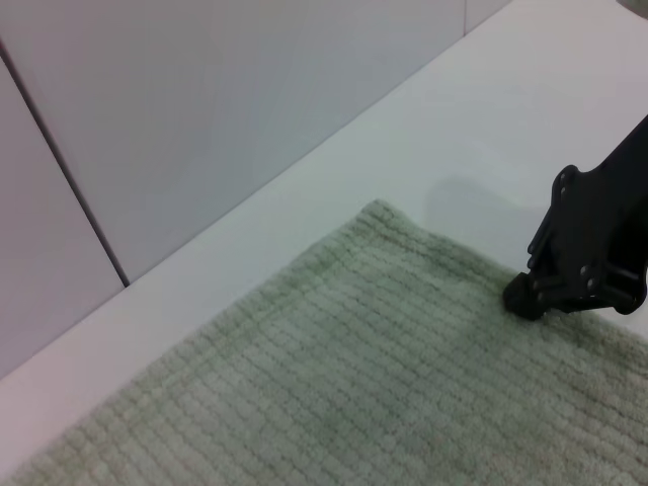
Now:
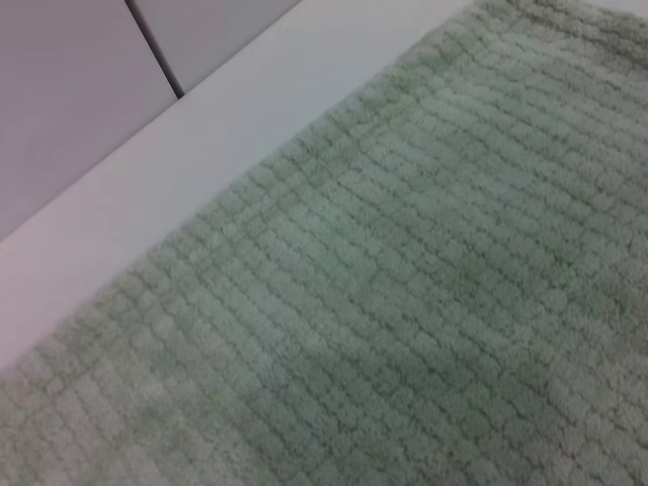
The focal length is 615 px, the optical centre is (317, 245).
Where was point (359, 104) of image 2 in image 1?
[260, 296]
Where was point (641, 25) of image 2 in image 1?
[453, 246]
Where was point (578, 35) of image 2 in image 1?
[414, 251]
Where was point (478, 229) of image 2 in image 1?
[338, 390]
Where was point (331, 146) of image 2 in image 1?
[238, 327]
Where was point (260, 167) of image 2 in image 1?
[184, 344]
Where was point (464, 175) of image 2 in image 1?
[332, 350]
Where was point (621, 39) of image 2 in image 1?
[441, 255]
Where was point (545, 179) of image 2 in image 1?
[386, 353]
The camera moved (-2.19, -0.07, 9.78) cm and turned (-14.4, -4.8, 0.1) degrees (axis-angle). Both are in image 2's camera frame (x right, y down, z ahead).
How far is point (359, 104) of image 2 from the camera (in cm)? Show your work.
Match in image 1: (260, 296)
Lens distortion: small
Corrected for the turn = (260, 296) rotated by (14.4, 4.8, -0.1) degrees = (312, 140)
Disparity in x = 312 - 359 = -47 px
Pixels from centre = 312 - 317 = -5 px
Depth = (focal length * move right - pixels from centre * move ahead) / disparity = (615 * (-2.19) - (-5) * 9.78) / (-47) = (-1346.85 - (-48.9)) / (-47) = -1297.95 / (-47) = 27.6 cm
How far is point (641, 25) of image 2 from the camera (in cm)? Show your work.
Match in image 1: (453, 246)
Lens distortion: small
Corrected for the turn = (453, 246) rotated by (14.4, 4.8, -0.1) degrees = (514, 86)
Disparity in x = 514 - 641 = -127 px
Pixels from centre = 514 - 317 = 197 px
Depth = (focal length * move right - pixels from centre * move ahead) / disparity = (615 * (-2.19) - 197 * 9.78) / (-127) = (-1346.85 - 1926.66) / (-127) = -3273.51 / (-127) = 25.8 cm
